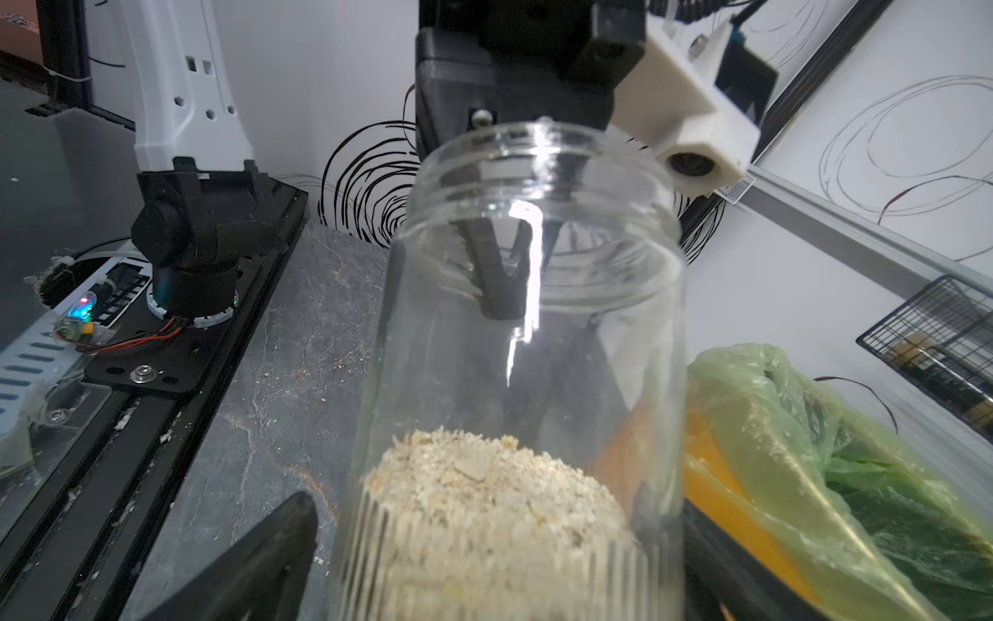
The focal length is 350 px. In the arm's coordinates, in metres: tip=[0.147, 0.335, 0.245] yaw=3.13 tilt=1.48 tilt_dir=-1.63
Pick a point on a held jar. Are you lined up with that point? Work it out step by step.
Held jar: pixel (526, 323)
Spot straight below the gripper: (488, 506)
Error right in the picture ≈ -0.021 m (measured parallel to the ground, though from here the point appears right of the landing spot)
Error up in the picture ≈ -0.001 m
Picture right, in the arm's axes = (cos(yaw), sin(yaw)) = (cos(3.13), sin(3.13)) = (-1.000, 0.012)
Picture up, in the arm's axes = (-sin(yaw), cos(yaw)) = (-0.012, -1.000)
Move = error right · picture right + error up · picture up = -0.021 · (-1.000, 0.012) + (-0.001) · (-0.012, -1.000) = (0.021, 0.001) m
Goal = tip + move = (0.147, 0.335) + (0.021, 0.001) = (0.168, 0.336) m
Distance to move = √(0.021² + 0.001²) = 0.021 m
Lined up (within 0.02 m)? 0.021 ≥ 0.02, so no
